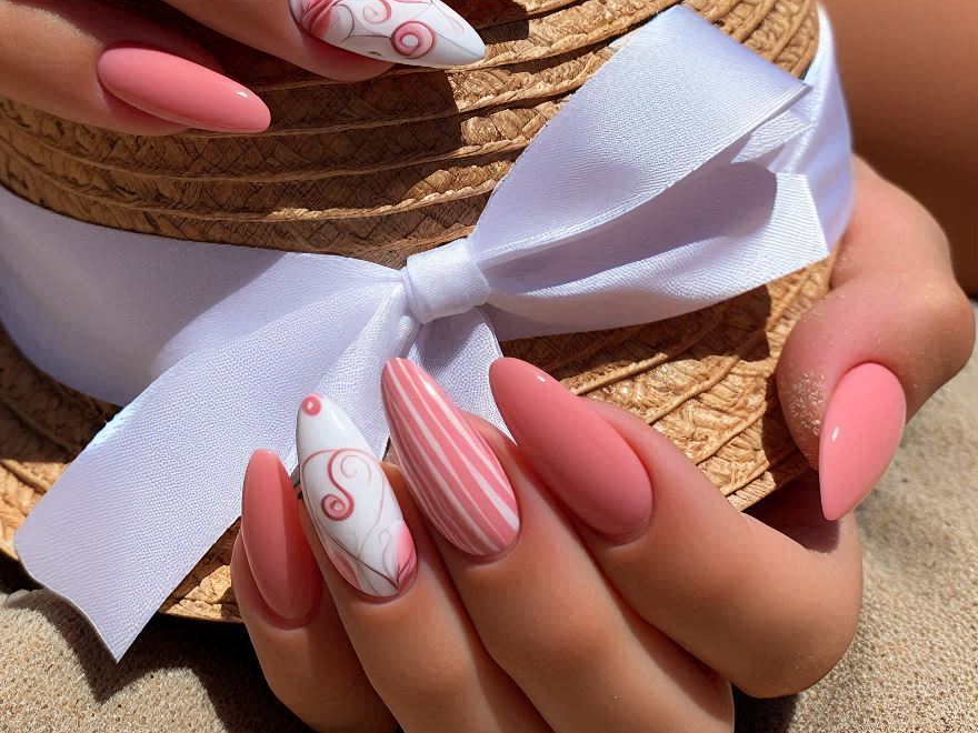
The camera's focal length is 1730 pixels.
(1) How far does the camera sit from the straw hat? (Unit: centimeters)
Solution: 23.0 cm.
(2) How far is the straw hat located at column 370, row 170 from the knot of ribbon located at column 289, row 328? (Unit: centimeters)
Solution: 2.4 cm.
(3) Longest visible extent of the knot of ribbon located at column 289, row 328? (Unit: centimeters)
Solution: 12.6 cm.
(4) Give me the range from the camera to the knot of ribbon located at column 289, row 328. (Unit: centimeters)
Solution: 23.4 cm.
